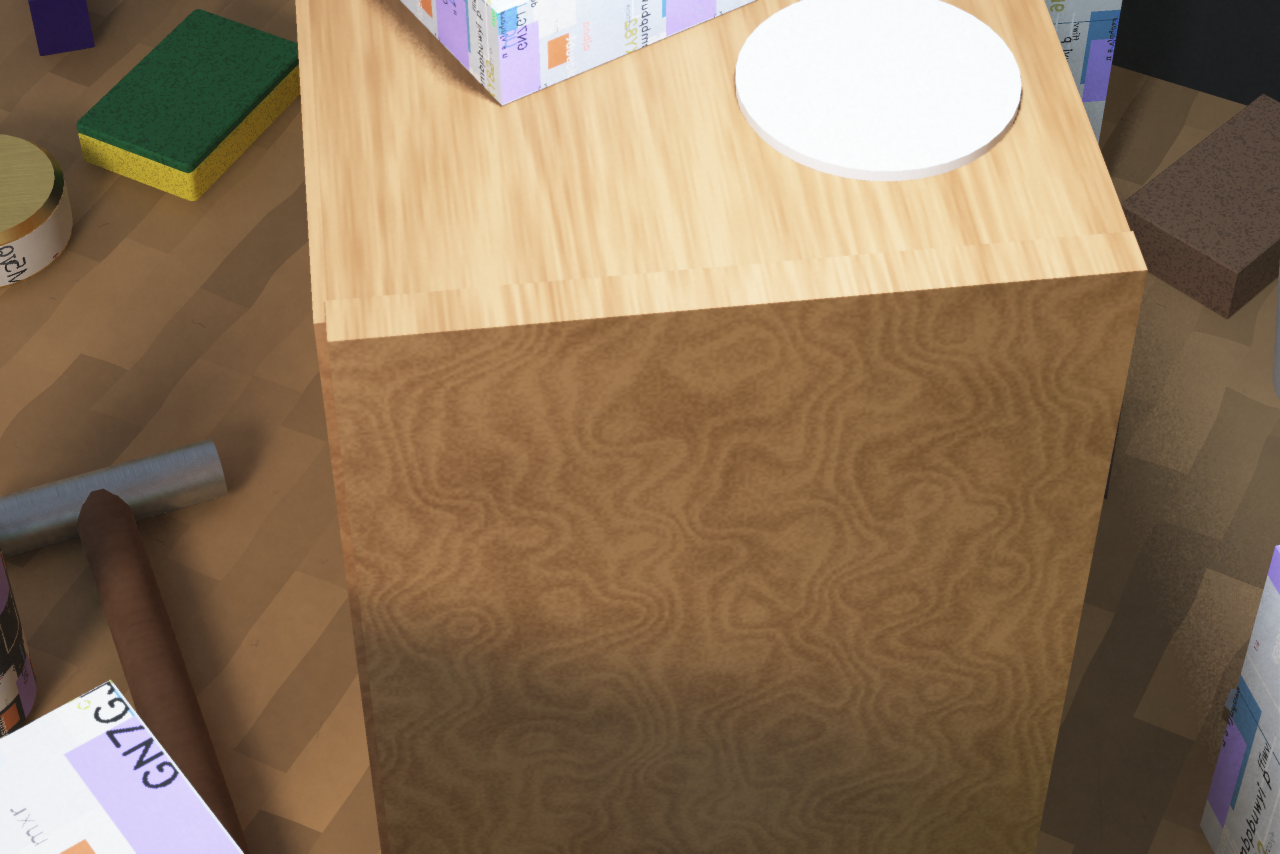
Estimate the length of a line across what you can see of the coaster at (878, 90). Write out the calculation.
True span ≈ 8.5 cm
Endpoints: (736, 90), (1020, 90)
Apparent span = 1020 - 736 = 284 px
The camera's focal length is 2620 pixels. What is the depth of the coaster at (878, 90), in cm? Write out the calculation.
Distance = focal length · true span / apparent span = 2620 · 8.5 / 284 = 78.4 cm
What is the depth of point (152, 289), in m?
1.273
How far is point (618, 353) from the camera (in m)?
0.729
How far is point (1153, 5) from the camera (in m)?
1.460
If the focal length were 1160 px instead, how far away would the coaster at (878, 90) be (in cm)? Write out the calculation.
Distance = focal length · true span / apparent span = 1160 · 8.5 / 284 = 34.7 cm
